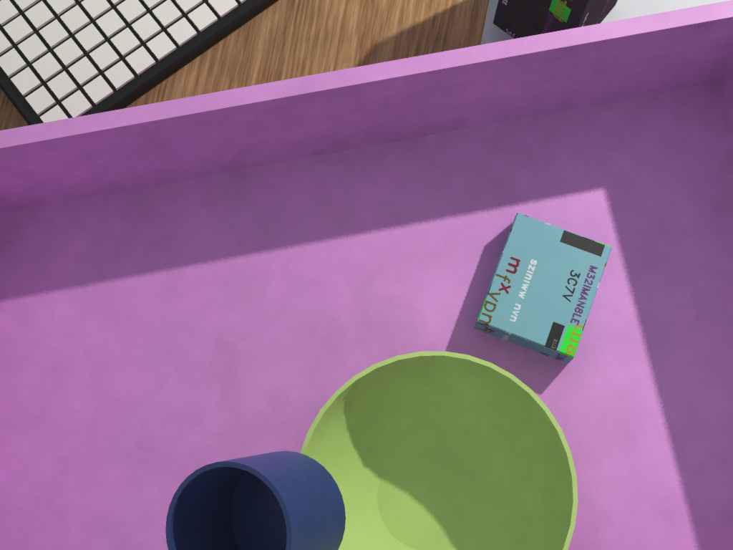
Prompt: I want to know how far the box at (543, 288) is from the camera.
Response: around 846 millimeters

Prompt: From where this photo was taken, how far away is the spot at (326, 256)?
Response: around 875 millimeters

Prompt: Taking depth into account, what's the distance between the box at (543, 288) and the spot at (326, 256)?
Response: around 157 millimeters

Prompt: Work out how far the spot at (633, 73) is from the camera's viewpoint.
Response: around 861 millimeters

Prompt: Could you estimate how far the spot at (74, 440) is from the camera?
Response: around 840 millimeters

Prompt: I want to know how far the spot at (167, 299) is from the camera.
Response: around 866 millimeters

